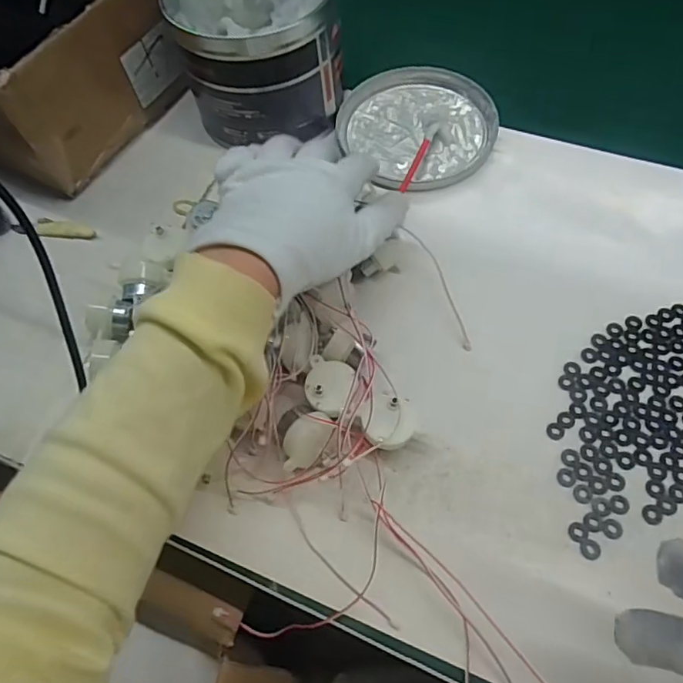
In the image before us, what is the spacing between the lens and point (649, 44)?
803 mm

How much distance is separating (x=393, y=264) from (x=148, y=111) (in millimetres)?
262

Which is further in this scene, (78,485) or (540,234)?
(540,234)

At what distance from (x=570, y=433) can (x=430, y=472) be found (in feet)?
0.290

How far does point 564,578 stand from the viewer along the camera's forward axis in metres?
0.282

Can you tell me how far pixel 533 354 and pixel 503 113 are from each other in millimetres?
804

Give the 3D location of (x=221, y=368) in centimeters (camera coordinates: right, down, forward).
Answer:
(-5.6, 1.3, 25.7)

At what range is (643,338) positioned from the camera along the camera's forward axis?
0.345 m

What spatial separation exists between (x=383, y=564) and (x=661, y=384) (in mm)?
202

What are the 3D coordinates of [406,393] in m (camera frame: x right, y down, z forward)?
(0.042, 0.033, 0.343)

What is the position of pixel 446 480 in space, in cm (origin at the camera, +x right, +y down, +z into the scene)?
(6.2, 8.2, 31.6)

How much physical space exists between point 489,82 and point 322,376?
34.69 inches

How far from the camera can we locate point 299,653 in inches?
17.52

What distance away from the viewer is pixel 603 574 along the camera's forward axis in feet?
0.926

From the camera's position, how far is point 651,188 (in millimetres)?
400

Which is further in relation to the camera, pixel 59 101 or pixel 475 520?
pixel 59 101

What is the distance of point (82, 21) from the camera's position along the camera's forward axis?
1.258 ft

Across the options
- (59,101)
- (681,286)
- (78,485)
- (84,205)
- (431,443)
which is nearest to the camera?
(78,485)

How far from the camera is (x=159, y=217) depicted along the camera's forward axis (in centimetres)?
42.9

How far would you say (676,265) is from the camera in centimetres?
36.7

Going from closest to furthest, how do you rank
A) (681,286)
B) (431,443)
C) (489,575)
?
(489,575)
(431,443)
(681,286)

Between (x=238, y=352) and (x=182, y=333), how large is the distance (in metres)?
0.027

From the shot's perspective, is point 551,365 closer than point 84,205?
Yes
